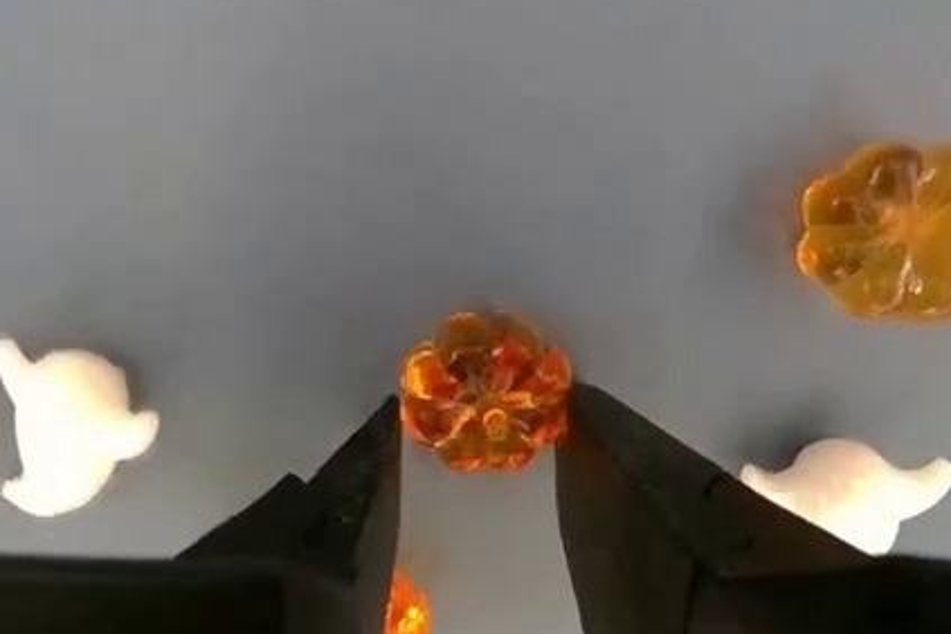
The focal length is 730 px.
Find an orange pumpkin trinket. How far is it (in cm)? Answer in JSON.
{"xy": [488, 387], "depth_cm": 9.6}
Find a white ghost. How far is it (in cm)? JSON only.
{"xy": [68, 421], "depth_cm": 10.0}
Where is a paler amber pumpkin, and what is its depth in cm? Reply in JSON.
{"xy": [911, 230], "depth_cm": 9.0}
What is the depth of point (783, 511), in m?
0.07
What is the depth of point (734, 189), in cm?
10.1
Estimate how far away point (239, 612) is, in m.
0.04
